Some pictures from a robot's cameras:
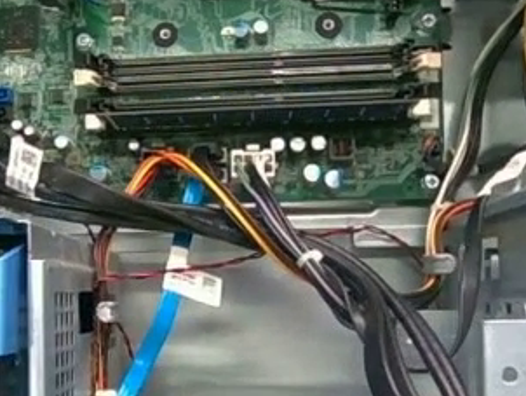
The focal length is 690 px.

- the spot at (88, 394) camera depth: 24 centimeters
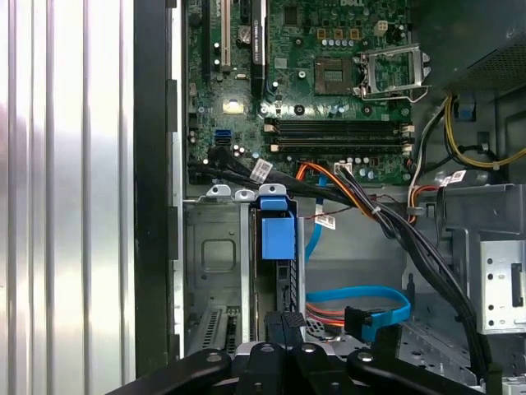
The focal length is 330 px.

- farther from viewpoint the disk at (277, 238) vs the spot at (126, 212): the spot at (126, 212)
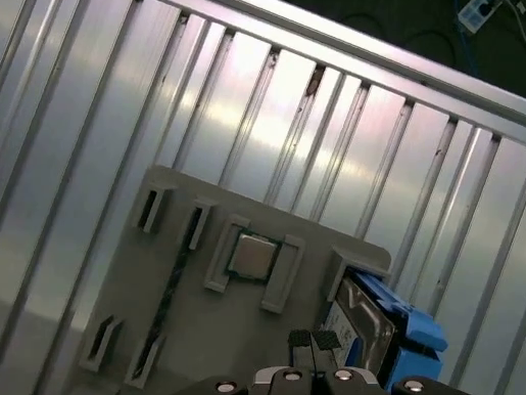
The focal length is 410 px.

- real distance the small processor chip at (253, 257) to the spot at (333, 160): 10 centimeters
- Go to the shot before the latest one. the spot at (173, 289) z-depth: 19 centimeters
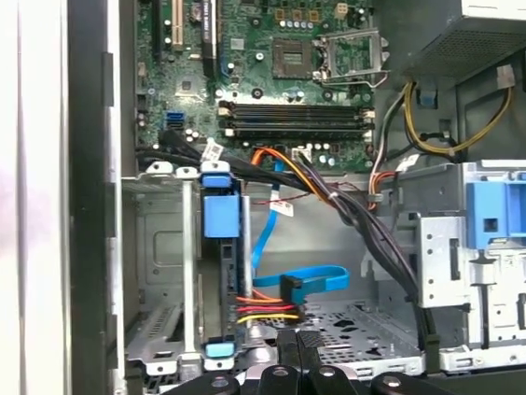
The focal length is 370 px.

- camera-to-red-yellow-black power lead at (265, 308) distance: 24 centimeters
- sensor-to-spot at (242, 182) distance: 25 centimeters
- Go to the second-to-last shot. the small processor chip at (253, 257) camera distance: 31 centimeters
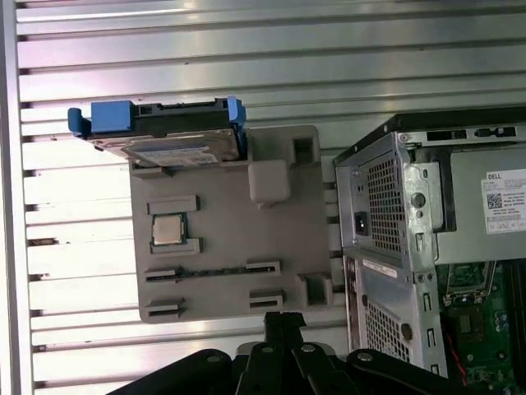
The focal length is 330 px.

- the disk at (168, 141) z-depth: 24 centimeters
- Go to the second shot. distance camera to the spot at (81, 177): 36 centimeters
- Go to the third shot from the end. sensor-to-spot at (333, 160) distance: 33 centimeters
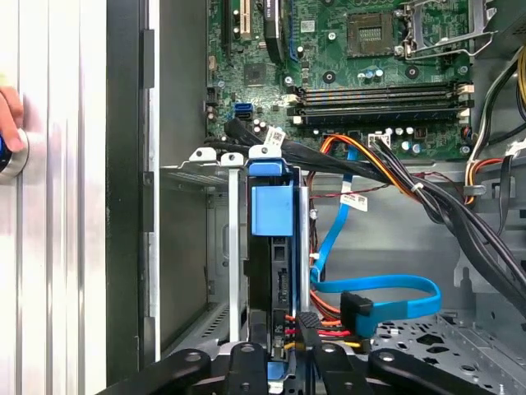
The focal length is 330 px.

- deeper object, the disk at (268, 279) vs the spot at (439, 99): the spot at (439, 99)
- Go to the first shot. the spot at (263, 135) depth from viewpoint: 32 centimeters
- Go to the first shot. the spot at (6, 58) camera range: 33 centimeters
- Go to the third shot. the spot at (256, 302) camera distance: 32 centimeters
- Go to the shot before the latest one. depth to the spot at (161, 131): 22 centimeters
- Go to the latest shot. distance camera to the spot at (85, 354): 36 centimeters
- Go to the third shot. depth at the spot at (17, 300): 34 centimeters
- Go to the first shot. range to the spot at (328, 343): 34 centimeters
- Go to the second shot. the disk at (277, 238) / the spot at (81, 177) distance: 26 centimeters
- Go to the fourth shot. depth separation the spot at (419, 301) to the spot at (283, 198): 11 centimeters
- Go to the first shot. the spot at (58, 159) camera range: 32 centimeters
